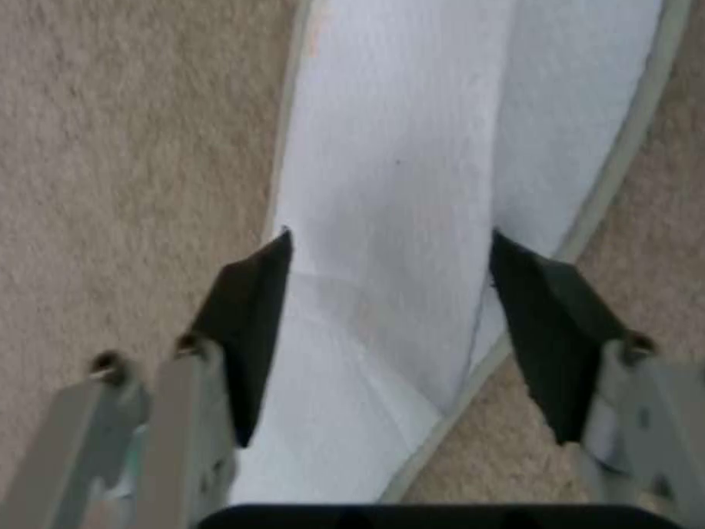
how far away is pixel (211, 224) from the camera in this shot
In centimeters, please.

Looks like 15.3 cm.

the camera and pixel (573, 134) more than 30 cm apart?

no

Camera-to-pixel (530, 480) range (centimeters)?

It's about 12.7 cm away.

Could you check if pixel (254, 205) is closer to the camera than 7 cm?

no

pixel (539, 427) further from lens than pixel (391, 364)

no

